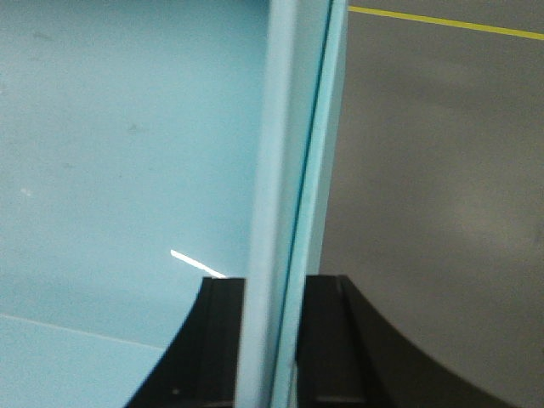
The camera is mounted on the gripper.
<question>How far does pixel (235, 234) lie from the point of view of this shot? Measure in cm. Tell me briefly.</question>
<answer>Maybe 20.5 centimeters.</answer>
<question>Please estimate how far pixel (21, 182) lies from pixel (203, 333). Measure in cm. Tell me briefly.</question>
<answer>About 17.6 centimeters apart.</answer>
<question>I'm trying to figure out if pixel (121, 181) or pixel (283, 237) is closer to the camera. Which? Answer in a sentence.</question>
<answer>Pixel (283, 237) sits closer.</answer>
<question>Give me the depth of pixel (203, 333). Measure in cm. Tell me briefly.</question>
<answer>About 8.7 centimeters from the camera.</answer>
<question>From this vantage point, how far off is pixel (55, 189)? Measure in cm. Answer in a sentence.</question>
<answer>It's about 21.6 centimeters away.</answer>
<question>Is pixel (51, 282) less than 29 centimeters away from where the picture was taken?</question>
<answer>Yes.</answer>
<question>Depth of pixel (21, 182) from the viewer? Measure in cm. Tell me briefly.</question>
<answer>Roughly 21.7 centimeters.</answer>
